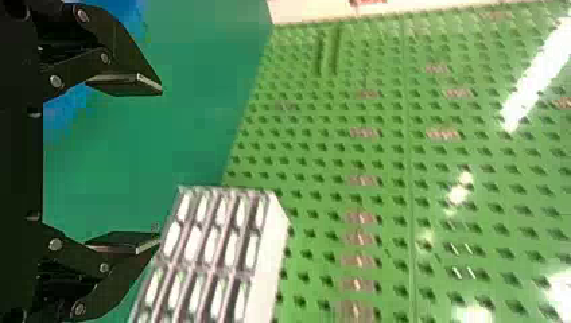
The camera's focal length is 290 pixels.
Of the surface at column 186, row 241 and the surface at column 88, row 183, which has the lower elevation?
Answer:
It's the surface at column 186, row 241.
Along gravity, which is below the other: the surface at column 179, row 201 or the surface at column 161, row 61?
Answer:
It's the surface at column 179, row 201.
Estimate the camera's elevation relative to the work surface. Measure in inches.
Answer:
The camera is at 26 inches.
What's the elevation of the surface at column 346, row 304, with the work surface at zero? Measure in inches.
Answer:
Its height is 0 inches.
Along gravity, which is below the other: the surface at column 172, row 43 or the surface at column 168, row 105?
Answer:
It's the surface at column 168, row 105.
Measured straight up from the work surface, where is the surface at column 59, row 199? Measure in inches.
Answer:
Its height is 15 inches.
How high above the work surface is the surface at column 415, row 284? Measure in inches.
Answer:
Its height is 0 inches.
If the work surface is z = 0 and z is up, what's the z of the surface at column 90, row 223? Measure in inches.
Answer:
Its height is 12 inches.
